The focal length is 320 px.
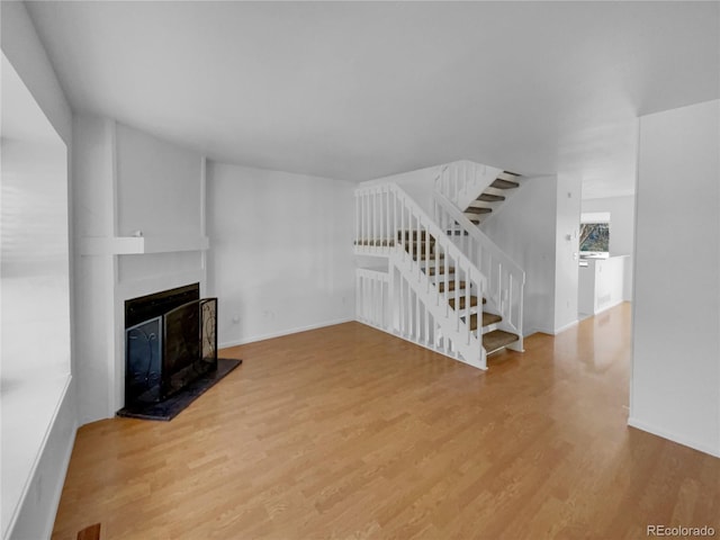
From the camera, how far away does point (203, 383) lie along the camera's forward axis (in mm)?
2965

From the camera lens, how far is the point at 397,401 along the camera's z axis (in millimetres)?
2678

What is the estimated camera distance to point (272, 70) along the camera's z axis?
168cm

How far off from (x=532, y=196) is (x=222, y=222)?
4271 millimetres

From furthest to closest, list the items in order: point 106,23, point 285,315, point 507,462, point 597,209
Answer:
point 597,209
point 285,315
point 507,462
point 106,23

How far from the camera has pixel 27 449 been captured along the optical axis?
54.1 inches

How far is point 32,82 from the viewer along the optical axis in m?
1.33

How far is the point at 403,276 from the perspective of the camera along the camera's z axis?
165 inches

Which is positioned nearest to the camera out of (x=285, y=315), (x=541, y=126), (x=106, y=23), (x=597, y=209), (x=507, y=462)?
(x=106, y=23)

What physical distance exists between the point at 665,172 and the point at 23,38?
3541mm

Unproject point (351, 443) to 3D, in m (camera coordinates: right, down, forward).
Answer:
(-0.06, 1.16, 2.12)

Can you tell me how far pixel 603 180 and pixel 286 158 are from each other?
15.3ft

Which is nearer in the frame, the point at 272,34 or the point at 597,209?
the point at 272,34

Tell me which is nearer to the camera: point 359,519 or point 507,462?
point 359,519

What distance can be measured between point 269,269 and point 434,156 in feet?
8.29

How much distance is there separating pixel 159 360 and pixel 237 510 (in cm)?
152

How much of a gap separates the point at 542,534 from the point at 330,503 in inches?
39.9

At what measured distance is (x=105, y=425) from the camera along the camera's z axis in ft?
7.68

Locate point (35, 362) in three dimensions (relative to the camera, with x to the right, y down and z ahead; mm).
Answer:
(-1824, 521, 1787)

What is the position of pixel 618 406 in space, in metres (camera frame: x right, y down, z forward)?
(2.10, 1.11, 2.59)

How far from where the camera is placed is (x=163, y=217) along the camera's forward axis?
288 cm

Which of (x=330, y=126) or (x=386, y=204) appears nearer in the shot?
(x=330, y=126)

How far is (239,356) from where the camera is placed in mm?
3686
